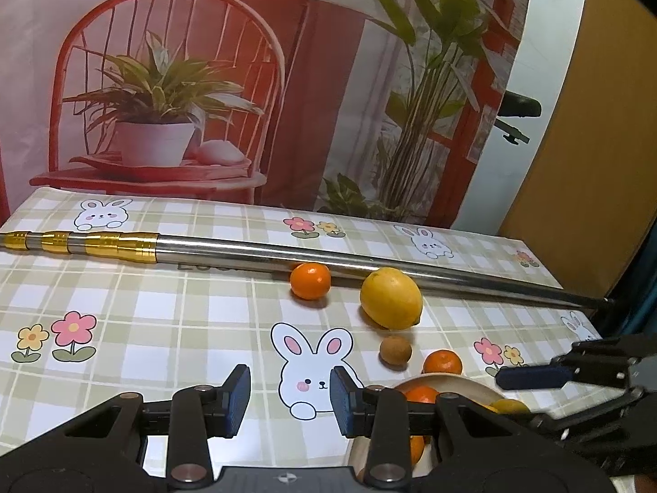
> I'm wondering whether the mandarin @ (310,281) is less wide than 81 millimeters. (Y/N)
Y.
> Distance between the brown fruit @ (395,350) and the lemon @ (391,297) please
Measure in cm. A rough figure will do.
4 centimeters.
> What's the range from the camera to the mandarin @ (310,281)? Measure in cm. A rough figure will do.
29 centimeters.
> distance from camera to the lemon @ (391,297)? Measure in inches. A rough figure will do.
11 inches.
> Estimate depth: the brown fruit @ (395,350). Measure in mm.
260 millimeters.
